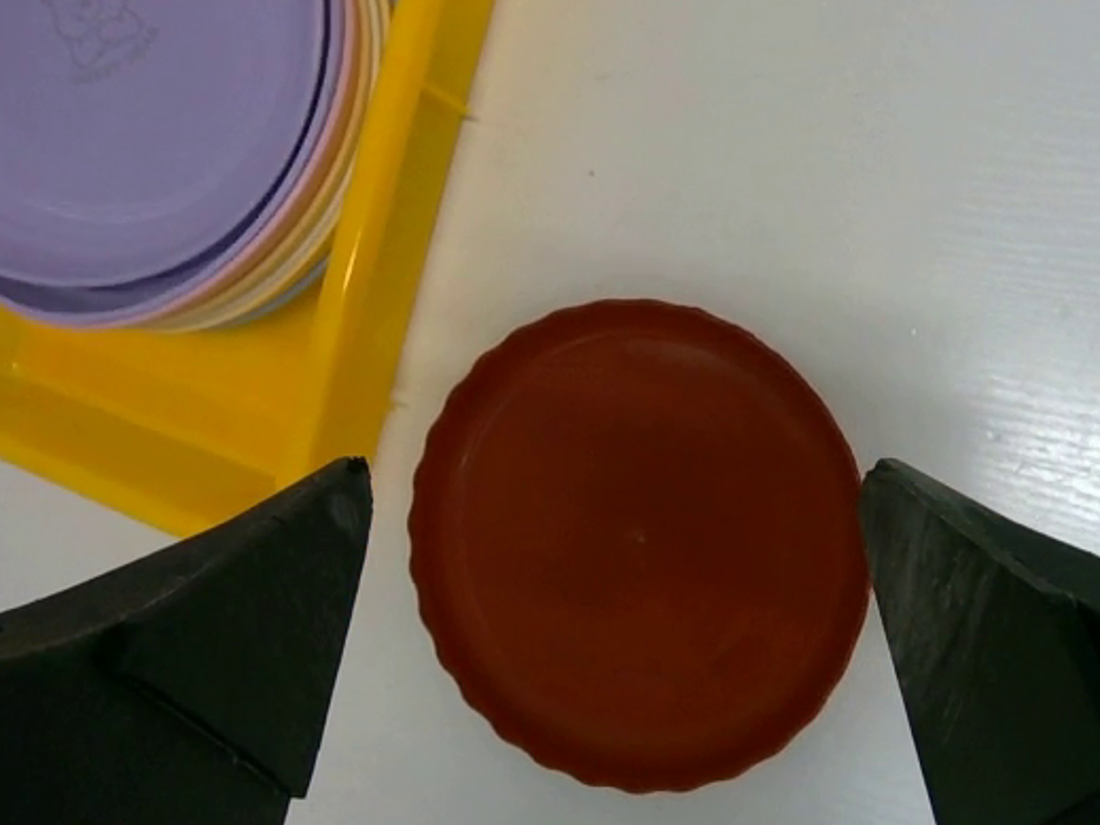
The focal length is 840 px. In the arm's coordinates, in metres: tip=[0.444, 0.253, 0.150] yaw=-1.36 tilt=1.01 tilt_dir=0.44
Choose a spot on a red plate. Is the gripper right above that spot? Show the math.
Red plate: at (641, 577)
Spot straight below the gripper: (765, 463)
Offset right in the picture ≈ -0.047 m
Offset up in the picture ≈ -0.041 m
Picture right, in the arm's axes = (cos(yaw), sin(yaw)) = (cos(-1.36), sin(-1.36)) = (0.209, -0.978)
Picture up, in the arm's axes = (-sin(yaw), cos(yaw)) = (0.978, 0.209)
Move = offset right * picture right + offset up * picture up = -0.047 * (0.209, -0.978) + (-0.041) * (0.978, 0.209) = (-0.050, 0.037) m
New position = tip + move = (0.444, 0.253) + (-0.050, 0.037) = (0.394, 0.290) m
Distance to move = sqrt((-0.050)^2 + 0.037^2) = 0.062 m
Lined up (within 0.02 m)? 0.062 >= 0.02, so no
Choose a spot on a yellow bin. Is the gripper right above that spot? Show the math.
Yellow bin: at (174, 429)
Spot straight below the gripper: (765, 463)
Offset right in the picture ≈ -0.272 m
Offset up in the picture ≈ 0.015 m
Picture right, in the arm's axes = (cos(yaw), sin(yaw)) = (cos(-1.36), sin(-1.36)) = (0.209, -0.978)
Picture up, in the arm's axes = (-sin(yaw), cos(yaw)) = (0.978, 0.209)
Move = offset right * picture right + offset up * picture up = -0.272 * (0.209, -0.978) + 0.015 * (0.978, 0.209) = (-0.042, 0.269) m
New position = tip + move = (0.444, 0.253) + (-0.042, 0.269) = (0.402, 0.522) m
Distance to move = sqrt((-0.042)^2 + 0.269^2) = 0.272 m
Lined up (within 0.02 m)? 0.272 >= 0.02, so no
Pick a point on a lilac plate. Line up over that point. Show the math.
Lilac plate: at (132, 22)
Spot straight below the gripper: (765, 463)
Offset right in the picture ≈ -0.236 m
Offset up in the picture ≈ 0.174 m
Picture right, in the arm's axes = (cos(yaw), sin(yaw)) = (cos(-1.36), sin(-1.36)) = (0.209, -0.978)
Picture up, in the arm's axes = (-sin(yaw), cos(yaw)) = (0.978, 0.209)
Move = offset right * picture right + offset up * picture up = -0.236 * (0.209, -0.978) + 0.174 * (0.978, 0.209) = (0.121, 0.267) m
New position = tip + move = (0.444, 0.253) + (0.121, 0.267) = (0.565, 0.520) m
Distance to move = sqrt(0.121^2 + 0.267^2) = 0.293 m
Lined up to begin with (within 0.02 m)? 0.293 >= 0.02, so no
